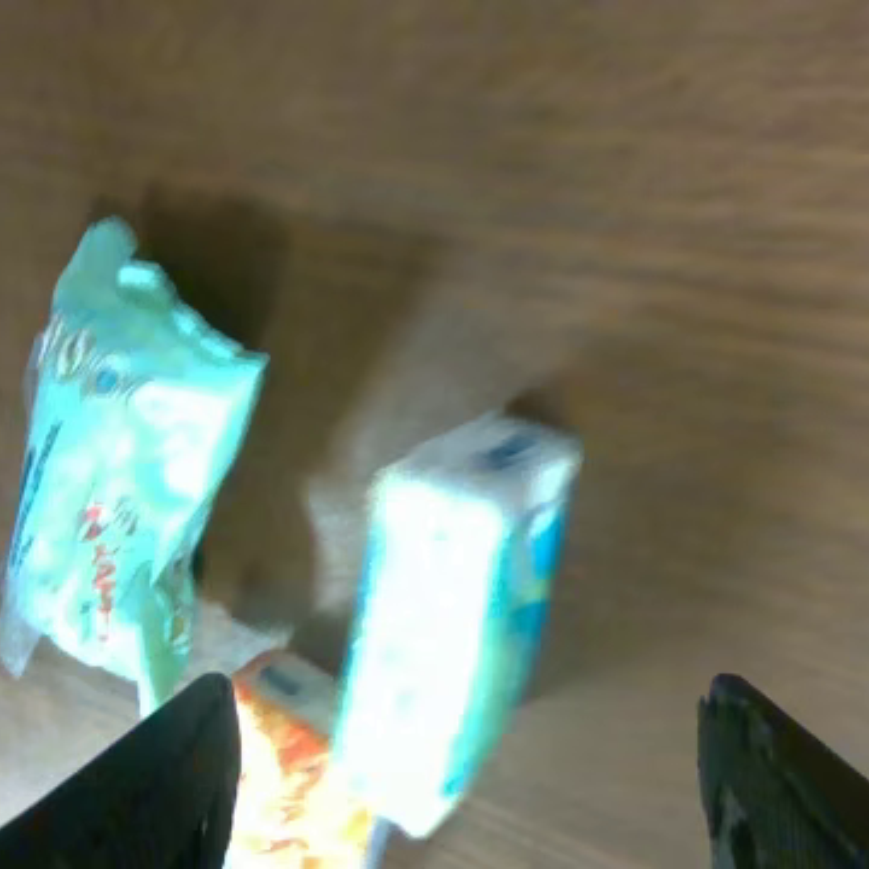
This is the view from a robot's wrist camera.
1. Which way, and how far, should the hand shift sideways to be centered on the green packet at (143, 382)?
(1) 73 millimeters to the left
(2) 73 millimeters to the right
(1)
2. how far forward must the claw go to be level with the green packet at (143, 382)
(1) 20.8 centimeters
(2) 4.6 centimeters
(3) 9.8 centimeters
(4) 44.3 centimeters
(3)
